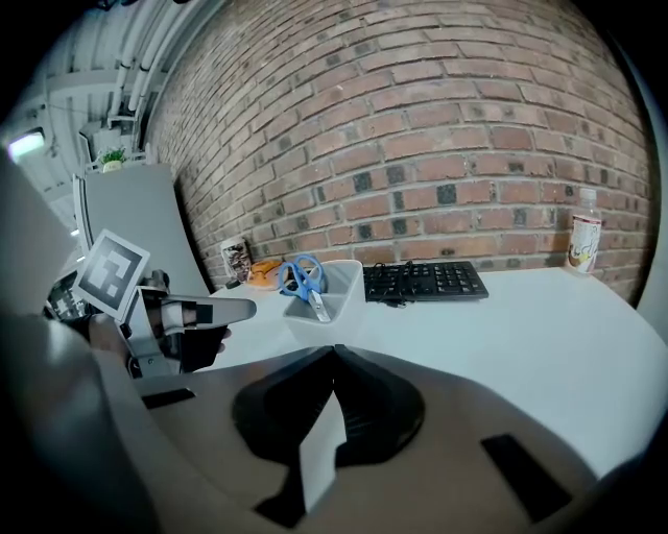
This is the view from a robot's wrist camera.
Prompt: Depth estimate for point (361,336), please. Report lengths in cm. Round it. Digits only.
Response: 22

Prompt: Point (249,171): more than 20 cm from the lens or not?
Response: yes

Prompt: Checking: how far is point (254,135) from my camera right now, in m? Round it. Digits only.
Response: 0.37

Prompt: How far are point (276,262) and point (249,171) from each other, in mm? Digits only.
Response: 316

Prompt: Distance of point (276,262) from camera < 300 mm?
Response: no

